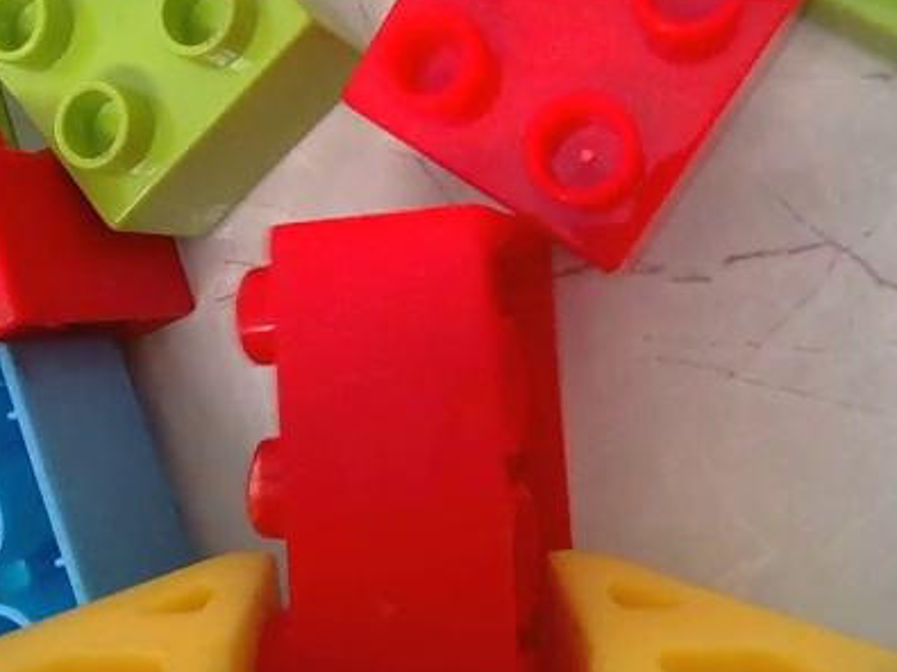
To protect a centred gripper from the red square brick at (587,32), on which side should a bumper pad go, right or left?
right
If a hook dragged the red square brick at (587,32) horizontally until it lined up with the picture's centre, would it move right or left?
left
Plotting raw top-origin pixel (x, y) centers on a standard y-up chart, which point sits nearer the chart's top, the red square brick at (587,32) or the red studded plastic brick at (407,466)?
the red studded plastic brick
